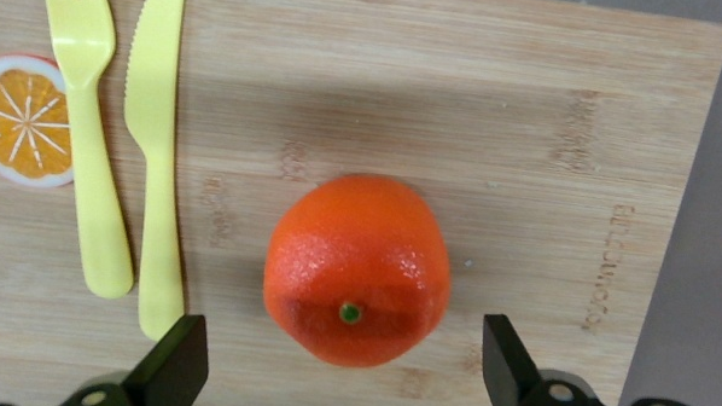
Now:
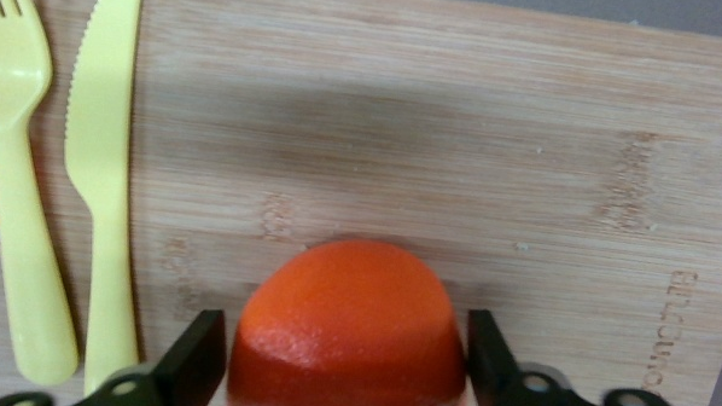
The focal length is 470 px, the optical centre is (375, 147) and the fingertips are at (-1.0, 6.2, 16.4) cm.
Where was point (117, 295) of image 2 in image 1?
[165, 226]
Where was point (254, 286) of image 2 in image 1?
[275, 218]
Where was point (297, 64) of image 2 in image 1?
[310, 36]
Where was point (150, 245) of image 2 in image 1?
[191, 185]
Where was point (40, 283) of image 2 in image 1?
[105, 215]
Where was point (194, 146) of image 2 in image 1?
[228, 103]
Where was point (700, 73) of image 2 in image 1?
[633, 42]
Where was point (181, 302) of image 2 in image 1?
[216, 232]
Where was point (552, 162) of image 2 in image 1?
[515, 115]
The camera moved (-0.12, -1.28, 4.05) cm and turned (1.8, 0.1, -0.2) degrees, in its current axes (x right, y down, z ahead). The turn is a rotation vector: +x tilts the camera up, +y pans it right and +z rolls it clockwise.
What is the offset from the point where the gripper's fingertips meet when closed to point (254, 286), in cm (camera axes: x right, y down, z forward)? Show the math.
Match in image 1: (275, 218)
Lens distortion: small
Without the rotation = (275, 218) rotated by (-1.8, -0.1, 0.2) degrees = (273, 233)
Shift in y = 233 - 286 = -53 px
Pixels from centre = 233 - 147 = 86 px
Depth = (focal length * move down - pixels from centre * move ahead) / shift = (470 * (-1.28) - 86 * 4.05) / (-53) = (-601.6 - 348.3) / (-53) = -949.9 / (-53) = 17.9 cm
Right of the camera = (x - centre x) * depth / focal length = (254 - 375) * 17.9 / 470 = -4.6 cm
Down from the camera = (y - centre y) * depth / focal length = (286 - 147) * 17.9 / 470 = 5.3 cm
Offset = (right, down, depth) - fingertips = (-4.6, 5.3, 17.9) - (-1.0, 6.2, 16.4) = (-3.6, -0.9, 1.5) cm
Would closing now pinch that exact spot? no
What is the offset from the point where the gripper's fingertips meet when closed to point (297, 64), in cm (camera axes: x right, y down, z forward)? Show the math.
Match in image 1: (310, 36)
Lens distortion: small
Without the rotation = (310, 36) rotated by (-1.8, -0.1, 0.2) degrees = (310, 51)
Shift in x = 310 - 297 = 13 px
Pixels from centre = 310 - 375 = -65 px
Depth = (focal length * move right - pixels from centre * move ahead) / shift = (470 * (-0.12) - (-65) * 4.05) / 13 = (-56.4 - (-263.25)) / 13 = 206.85 / 13 = 15.9 cm
Right of the camera = (x - centre x) * depth / focal length = (297 - 375) * 15.9 / 470 = -2.6 cm
Down from the camera = (y - centre y) * depth / focal length = (64 - 147) * 15.9 / 470 = -2.8 cm
Offset = (right, down, depth) - fingertips = (-2.6, -2.8, 15.9) - (-1.0, 6.2, 16.4) = (-1.6, -9.0, -0.5) cm
Would closing now pinch that exact spot? no
